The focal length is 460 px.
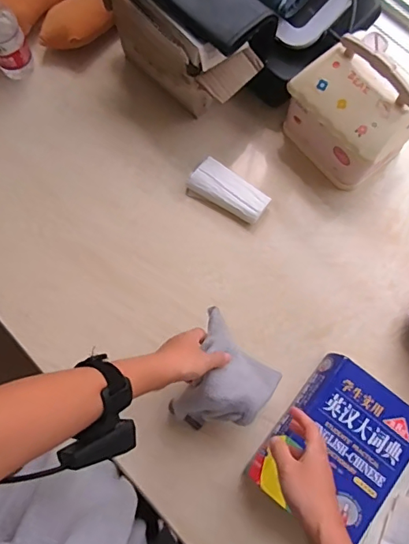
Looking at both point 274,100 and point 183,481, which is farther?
point 274,100

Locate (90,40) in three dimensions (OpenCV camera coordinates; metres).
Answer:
(-0.202, -0.411, 0.811)

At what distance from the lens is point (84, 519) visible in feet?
1.612

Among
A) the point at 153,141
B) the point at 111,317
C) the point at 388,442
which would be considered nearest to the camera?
the point at 388,442

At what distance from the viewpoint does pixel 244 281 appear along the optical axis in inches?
29.05

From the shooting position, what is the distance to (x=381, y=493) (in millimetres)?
614

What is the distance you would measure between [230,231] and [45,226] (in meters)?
0.298

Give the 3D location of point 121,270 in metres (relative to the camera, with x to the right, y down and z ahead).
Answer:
(-0.131, -0.003, 0.734)

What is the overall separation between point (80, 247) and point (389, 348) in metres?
0.511

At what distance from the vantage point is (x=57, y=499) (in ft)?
1.646

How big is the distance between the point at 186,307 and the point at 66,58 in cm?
50.1

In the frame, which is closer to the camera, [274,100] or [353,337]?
[353,337]

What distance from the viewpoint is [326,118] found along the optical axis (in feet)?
2.237

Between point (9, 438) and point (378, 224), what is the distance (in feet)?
2.117

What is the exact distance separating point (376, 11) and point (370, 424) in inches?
26.30

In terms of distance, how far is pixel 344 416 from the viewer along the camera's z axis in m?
0.636

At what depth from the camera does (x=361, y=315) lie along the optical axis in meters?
0.733

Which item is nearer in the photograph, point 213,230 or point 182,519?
point 182,519

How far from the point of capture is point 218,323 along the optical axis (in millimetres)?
616

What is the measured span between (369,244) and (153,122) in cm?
42.7

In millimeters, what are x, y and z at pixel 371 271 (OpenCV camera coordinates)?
(272, -1, 751)

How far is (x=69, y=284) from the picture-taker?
725 mm

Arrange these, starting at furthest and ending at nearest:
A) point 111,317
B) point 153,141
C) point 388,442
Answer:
point 153,141, point 111,317, point 388,442
